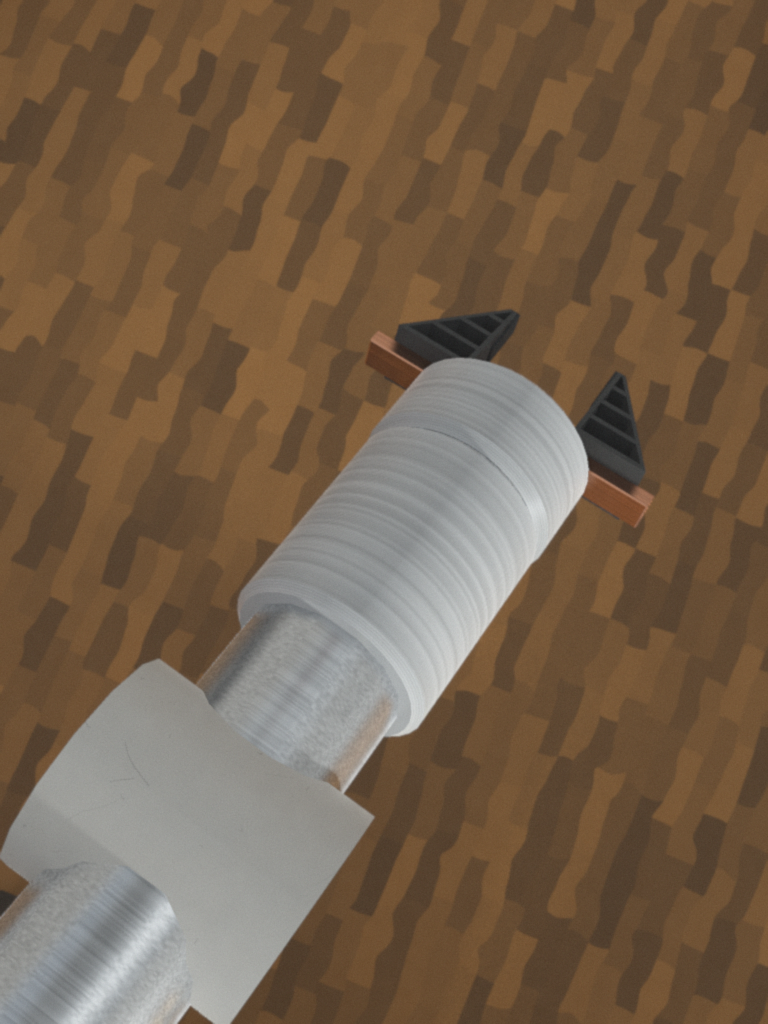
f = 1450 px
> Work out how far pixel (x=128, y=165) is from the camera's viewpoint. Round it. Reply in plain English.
Its depth is about 1.5 m.
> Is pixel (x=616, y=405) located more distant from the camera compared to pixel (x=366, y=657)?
yes
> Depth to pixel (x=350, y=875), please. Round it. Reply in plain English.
Looks like 1.3 m.
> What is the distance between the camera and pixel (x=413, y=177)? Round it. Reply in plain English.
Around 1.5 m.
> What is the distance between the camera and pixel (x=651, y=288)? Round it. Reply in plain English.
Estimated at 1.5 m.
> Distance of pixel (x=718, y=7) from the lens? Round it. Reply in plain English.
1.5 m.
